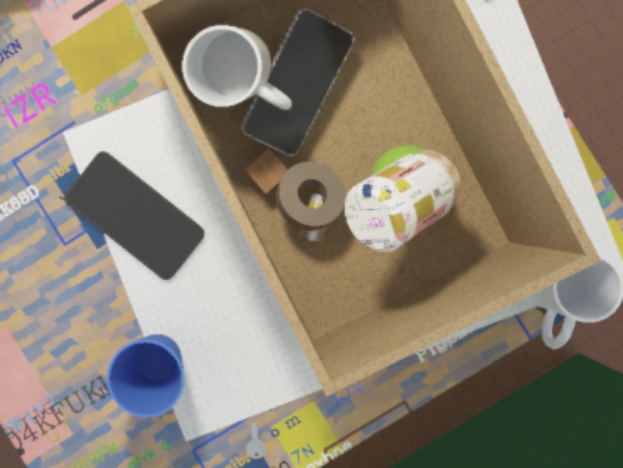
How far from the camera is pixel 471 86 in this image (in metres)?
0.820

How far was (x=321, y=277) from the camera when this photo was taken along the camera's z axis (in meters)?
0.964

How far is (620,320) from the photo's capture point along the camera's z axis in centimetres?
163.4

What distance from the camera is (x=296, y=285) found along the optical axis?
963mm

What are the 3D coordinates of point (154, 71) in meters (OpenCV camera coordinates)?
(-0.176, -0.183, 0.946)

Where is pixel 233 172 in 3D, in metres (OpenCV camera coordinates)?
(-0.088, -0.069, 0.953)

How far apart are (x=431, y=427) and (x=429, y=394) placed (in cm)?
66.5

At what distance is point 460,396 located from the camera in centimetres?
162.0

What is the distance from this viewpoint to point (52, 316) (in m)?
0.950

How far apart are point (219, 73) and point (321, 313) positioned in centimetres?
28.9

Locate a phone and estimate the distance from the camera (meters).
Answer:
[135, 215], 0.942 meters

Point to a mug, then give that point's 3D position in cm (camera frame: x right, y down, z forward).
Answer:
(230,67), at (-8.5, -17.4, 88.3)

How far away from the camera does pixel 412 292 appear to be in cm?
96.3

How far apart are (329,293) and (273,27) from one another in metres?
0.304

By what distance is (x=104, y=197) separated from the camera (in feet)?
3.079
